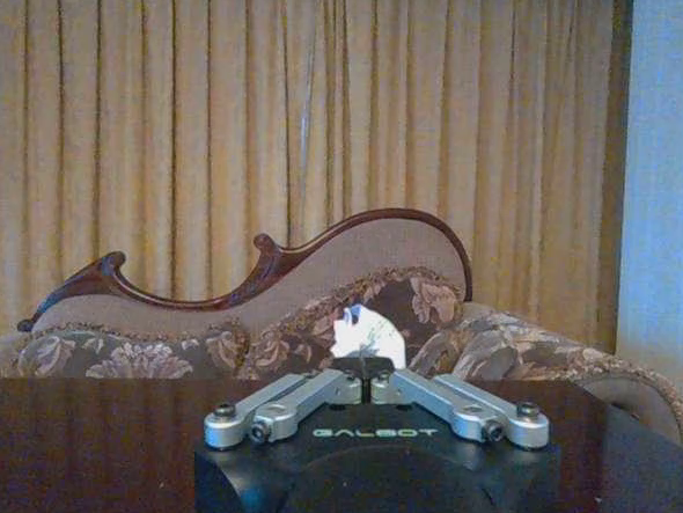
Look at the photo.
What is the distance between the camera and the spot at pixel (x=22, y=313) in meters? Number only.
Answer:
2.19
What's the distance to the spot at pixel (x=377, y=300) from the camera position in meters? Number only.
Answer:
1.48
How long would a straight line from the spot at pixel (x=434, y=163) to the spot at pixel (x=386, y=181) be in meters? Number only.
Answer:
0.27
